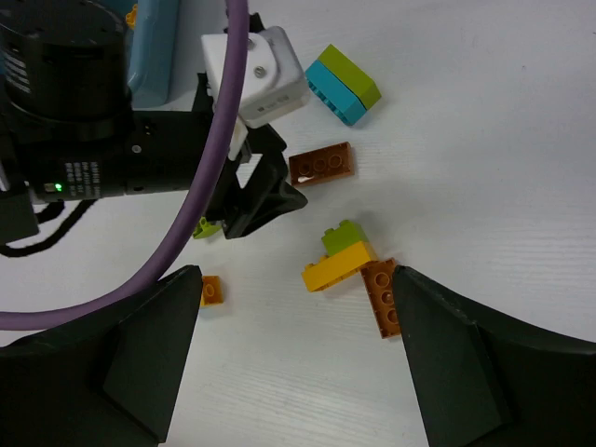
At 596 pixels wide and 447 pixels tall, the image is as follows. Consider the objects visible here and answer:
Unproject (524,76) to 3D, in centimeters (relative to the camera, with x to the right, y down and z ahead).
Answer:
(19.1, -12.0, 30.0)

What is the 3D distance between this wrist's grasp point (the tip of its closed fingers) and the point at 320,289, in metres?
0.189

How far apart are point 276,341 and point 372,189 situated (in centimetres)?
17.7

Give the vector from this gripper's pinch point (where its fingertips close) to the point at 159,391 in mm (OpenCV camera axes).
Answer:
(-40, 29, -42)

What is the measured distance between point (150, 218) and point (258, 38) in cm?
32.8

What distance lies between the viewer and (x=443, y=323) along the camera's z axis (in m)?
0.095

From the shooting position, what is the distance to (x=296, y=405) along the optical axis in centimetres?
34.8

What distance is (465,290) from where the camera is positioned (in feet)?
0.981

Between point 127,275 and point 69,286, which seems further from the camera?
point 69,286

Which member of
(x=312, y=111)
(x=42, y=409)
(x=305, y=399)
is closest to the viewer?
(x=42, y=409)

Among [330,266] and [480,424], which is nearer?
[480,424]

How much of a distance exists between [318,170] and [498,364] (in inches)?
11.78

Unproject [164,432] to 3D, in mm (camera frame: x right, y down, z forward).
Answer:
(-40, 64, 111)

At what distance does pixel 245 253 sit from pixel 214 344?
104 millimetres

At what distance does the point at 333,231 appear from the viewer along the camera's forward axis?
32.4 cm

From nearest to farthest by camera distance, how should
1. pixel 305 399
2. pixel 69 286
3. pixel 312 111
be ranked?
pixel 305 399 → pixel 312 111 → pixel 69 286

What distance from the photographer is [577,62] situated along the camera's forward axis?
28.6 cm

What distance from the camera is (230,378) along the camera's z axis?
0.382 meters

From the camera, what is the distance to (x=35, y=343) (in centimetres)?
7.3

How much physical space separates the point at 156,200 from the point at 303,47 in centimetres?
25.2

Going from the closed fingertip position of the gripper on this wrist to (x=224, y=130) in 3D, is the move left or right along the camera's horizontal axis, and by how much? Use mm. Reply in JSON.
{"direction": "left", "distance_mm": 25}

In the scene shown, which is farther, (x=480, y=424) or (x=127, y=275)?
(x=127, y=275)

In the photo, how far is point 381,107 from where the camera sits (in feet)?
1.149

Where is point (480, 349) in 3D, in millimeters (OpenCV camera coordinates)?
(39, 26, 75)

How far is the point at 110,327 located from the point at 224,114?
3.18 inches

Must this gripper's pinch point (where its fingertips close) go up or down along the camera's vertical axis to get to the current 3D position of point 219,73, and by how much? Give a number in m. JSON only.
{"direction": "up", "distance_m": 0.102}

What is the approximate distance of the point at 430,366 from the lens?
0.105 metres
